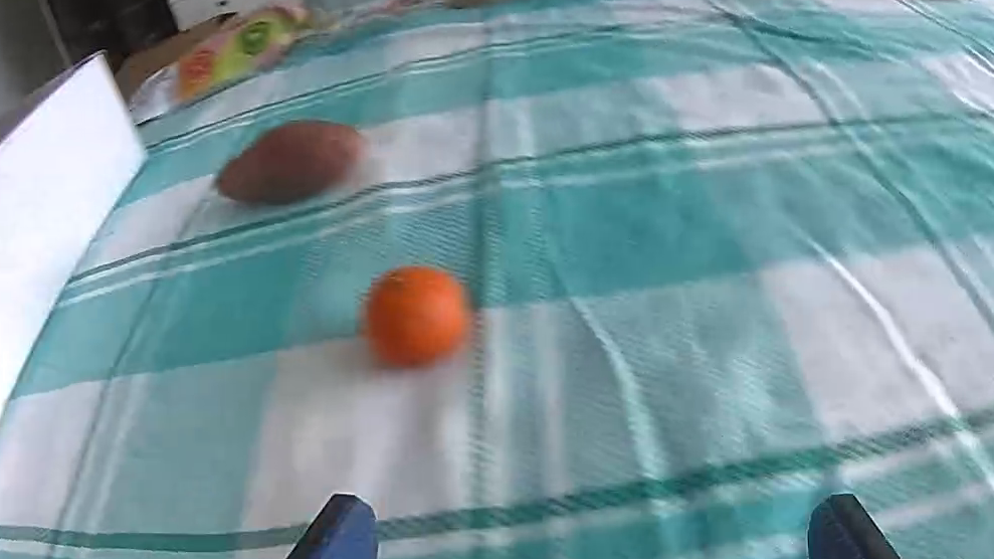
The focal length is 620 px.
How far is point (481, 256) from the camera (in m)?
0.235
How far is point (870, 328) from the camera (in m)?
0.188
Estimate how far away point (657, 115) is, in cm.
29.8
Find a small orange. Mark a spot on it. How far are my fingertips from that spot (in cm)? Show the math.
Where the fingertips would meet: at (594, 505), depth ≈ 12.9 cm
Small orange: at (415, 317), depth ≈ 18.9 cm
Forward = object depth − fingertip depth = 18.9 − 12.9 = 6.0 cm
Right of the fingertips ≈ -5.5 cm
Down from the fingertips ≈ -4.2 cm
Straight-line distance = √(forward² + right² + down²) = √(6.0² + (-5.5)² + (-4.2)²) = 9.2 cm
